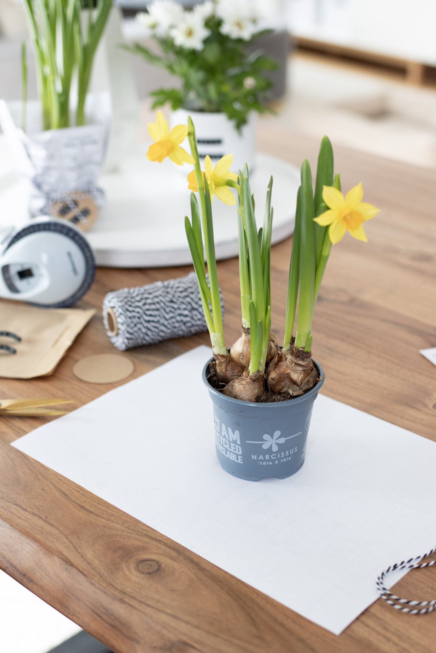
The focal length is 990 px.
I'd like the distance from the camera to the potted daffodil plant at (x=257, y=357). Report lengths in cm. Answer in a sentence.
Along the camera's viewing axis, the potted daffodil plant at (x=257, y=357) is 76.1 cm out.
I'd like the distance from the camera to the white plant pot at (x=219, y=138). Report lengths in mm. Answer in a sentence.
Relative to the camera, the white plant pot at (x=219, y=138) sits at a depth of 1233 mm.
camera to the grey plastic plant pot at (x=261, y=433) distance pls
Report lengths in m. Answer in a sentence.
The grey plastic plant pot at (x=261, y=433) is at a depth of 0.772 m.
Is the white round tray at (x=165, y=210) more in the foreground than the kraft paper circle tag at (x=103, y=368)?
No.
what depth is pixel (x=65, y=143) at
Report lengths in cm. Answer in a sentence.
Pixel (x=65, y=143) appears at a camera distance of 112.0 cm.
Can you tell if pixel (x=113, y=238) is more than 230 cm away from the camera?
No.
